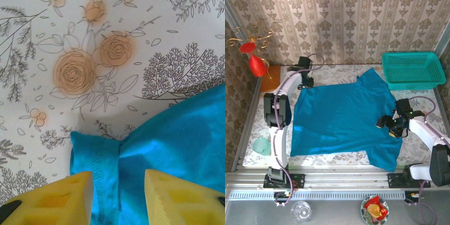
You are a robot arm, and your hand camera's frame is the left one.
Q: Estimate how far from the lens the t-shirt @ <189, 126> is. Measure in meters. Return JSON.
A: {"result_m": 0.14}
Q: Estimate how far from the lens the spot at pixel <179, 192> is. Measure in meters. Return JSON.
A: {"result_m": 0.07}
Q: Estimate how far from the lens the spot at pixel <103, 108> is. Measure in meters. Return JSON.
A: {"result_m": 0.16}
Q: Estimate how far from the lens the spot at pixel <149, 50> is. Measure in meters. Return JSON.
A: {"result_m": 0.15}
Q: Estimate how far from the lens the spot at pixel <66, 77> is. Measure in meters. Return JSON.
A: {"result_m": 0.16}
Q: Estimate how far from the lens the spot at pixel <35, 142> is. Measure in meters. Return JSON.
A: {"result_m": 0.17}
